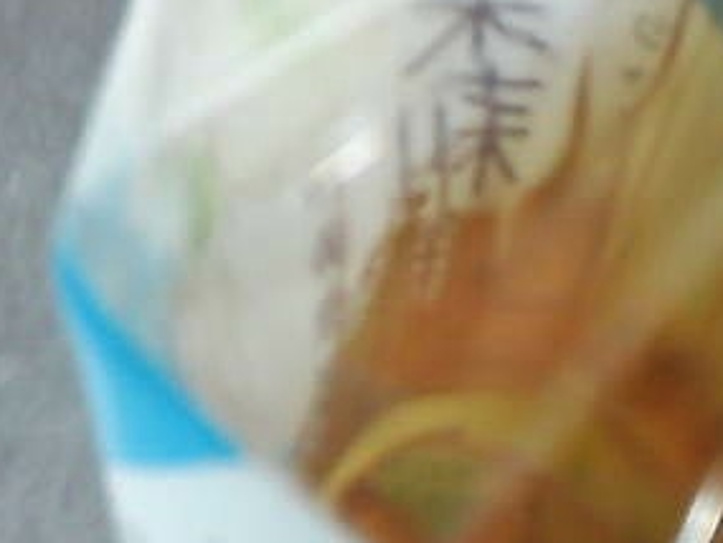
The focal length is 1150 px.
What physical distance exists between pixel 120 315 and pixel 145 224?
20mm

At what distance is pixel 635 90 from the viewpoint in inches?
8.83

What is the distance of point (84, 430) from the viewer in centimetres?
54.1

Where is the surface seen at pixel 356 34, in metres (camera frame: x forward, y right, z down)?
(0.239, -0.001, -0.049)

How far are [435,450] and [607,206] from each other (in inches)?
2.41

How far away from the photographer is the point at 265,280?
0.21 metres

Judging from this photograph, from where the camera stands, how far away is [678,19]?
229 mm

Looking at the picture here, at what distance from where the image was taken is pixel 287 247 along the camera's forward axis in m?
0.22

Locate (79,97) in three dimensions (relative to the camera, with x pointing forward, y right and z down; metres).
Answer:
(0.572, -0.131, -0.082)

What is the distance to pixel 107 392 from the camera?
19.4 centimetres

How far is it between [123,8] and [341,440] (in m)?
0.41

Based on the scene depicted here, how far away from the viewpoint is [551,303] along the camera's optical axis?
8.04 inches

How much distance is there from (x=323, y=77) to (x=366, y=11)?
0.061 ft

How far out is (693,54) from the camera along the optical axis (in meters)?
0.23

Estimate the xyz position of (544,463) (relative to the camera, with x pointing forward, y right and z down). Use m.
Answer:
(0.181, 0.029, 0.031)

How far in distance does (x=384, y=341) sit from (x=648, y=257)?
1.99 inches

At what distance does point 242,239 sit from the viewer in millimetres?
216
